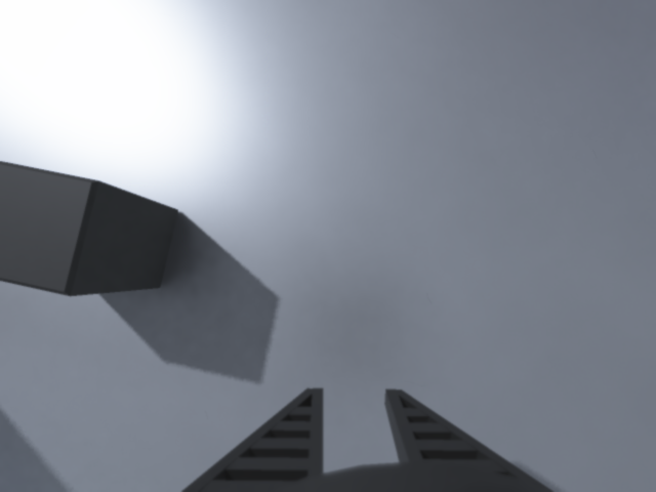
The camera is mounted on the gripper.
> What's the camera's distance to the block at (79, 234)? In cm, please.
11.1
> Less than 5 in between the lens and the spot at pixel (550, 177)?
No.
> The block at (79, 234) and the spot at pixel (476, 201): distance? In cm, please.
15.6
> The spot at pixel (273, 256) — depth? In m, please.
0.164
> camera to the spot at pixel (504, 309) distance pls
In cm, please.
15.8
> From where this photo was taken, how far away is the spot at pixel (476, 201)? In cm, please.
16.2
